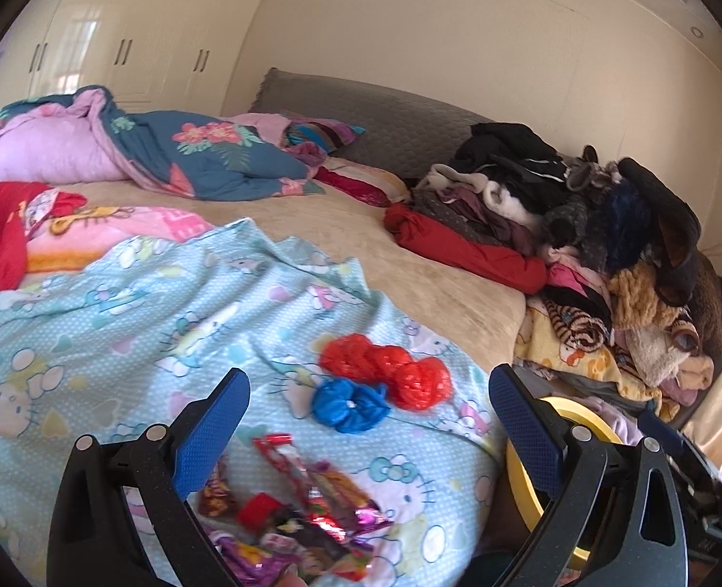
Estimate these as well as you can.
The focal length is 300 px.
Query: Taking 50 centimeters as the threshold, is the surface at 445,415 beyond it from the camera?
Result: no
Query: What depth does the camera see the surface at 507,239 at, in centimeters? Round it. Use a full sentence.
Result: Relative to the camera, the surface at 507,239 sits at a depth of 89 centimeters.
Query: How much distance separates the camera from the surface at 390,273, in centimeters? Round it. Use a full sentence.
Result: From the lens, the surface at 390,273 is about 63 centimeters away.
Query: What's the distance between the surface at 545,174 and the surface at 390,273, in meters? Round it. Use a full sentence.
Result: In the real scene, the surface at 545,174 and the surface at 390,273 are separated by 0.71 meters, point to point.
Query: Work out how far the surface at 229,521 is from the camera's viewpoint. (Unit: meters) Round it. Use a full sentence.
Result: From where the picture was taken, the surface at 229,521 is about 0.15 meters away.
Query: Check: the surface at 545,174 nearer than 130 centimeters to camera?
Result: yes
